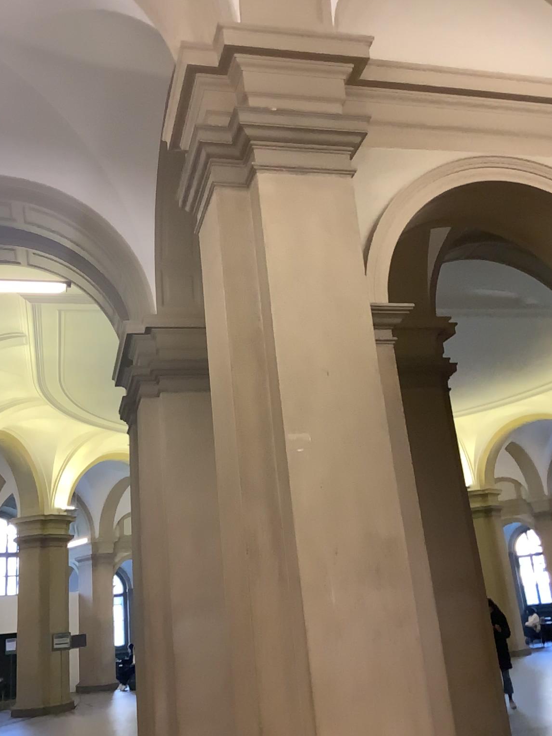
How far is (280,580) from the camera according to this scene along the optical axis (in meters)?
3.49

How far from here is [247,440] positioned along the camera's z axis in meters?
3.77

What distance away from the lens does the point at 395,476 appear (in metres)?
3.65

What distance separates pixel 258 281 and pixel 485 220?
1.88m

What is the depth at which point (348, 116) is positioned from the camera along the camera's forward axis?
430cm

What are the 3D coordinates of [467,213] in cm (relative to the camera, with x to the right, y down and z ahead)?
(121, -98, 483)

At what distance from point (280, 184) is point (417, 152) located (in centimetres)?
102

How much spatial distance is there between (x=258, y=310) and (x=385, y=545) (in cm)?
126

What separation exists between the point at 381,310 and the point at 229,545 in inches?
56.8

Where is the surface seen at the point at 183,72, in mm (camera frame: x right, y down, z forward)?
(-555, -1761, 4505)

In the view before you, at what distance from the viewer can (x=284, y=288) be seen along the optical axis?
3809mm

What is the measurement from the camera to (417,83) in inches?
180

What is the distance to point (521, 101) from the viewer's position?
478 cm

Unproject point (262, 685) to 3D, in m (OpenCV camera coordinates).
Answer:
(-0.06, 1.39, 3.41)

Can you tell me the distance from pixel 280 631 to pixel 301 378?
1.15 meters

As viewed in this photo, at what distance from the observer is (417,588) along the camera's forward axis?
11.5 ft

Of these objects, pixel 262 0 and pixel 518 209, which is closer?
pixel 262 0

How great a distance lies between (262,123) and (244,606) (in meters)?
2.47

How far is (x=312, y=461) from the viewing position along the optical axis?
3565 mm
